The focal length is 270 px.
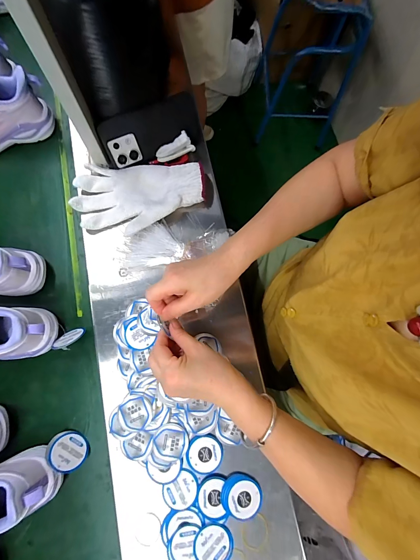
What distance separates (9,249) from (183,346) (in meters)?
0.32

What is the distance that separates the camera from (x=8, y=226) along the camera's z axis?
448 millimetres

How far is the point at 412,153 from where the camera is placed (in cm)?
23.8

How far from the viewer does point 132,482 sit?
36.3 centimetres

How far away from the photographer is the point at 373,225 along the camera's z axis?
26.4cm

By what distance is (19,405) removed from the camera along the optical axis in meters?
0.40

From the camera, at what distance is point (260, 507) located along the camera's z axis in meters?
0.36

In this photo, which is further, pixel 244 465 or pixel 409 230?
pixel 244 465

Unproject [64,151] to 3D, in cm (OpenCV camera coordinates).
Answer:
(-27.2, -24.0, 49.7)

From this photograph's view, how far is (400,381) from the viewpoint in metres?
0.23

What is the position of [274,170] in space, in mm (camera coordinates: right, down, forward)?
(369, -623, 1511)

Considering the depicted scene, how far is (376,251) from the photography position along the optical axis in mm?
251

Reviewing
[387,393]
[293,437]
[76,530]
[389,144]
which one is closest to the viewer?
[387,393]

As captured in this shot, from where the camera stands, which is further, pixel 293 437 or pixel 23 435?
pixel 23 435

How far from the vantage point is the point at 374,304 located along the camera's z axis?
0.874ft

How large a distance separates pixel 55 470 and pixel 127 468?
93 millimetres

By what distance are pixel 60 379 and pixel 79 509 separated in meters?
0.18

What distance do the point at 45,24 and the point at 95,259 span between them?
0.917 ft

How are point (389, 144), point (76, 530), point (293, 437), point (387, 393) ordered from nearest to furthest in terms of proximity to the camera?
point (387, 393) → point (389, 144) → point (293, 437) → point (76, 530)

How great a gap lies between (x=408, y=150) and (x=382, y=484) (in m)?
0.32

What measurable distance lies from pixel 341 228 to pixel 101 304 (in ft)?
1.16

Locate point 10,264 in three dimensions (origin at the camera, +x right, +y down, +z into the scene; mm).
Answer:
(-269, -21, 357)

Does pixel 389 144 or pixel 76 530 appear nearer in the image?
pixel 389 144
